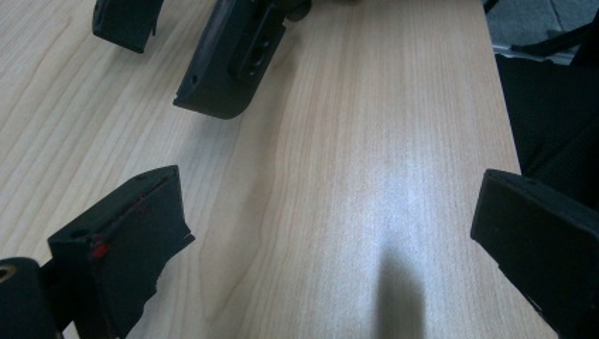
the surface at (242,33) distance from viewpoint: 9.5 centimeters
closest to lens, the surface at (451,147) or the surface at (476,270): the surface at (476,270)
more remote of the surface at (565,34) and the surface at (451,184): the surface at (565,34)
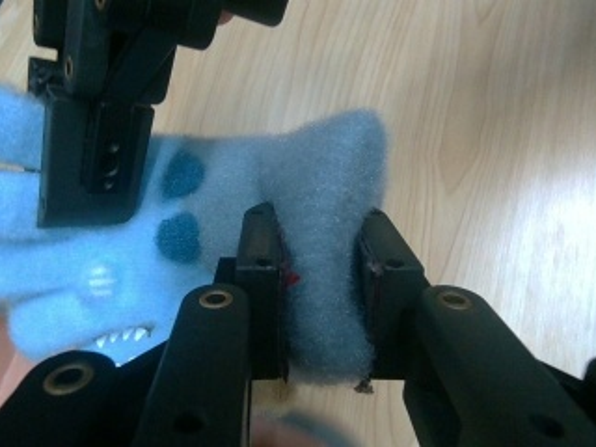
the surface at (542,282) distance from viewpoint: 22.2 centimeters
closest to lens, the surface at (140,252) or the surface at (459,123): the surface at (140,252)
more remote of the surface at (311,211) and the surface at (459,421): the surface at (311,211)
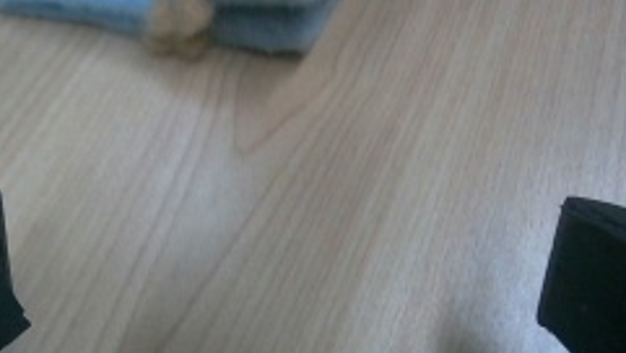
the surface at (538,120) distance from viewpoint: 14.3 centimeters
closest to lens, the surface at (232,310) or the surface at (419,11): the surface at (232,310)
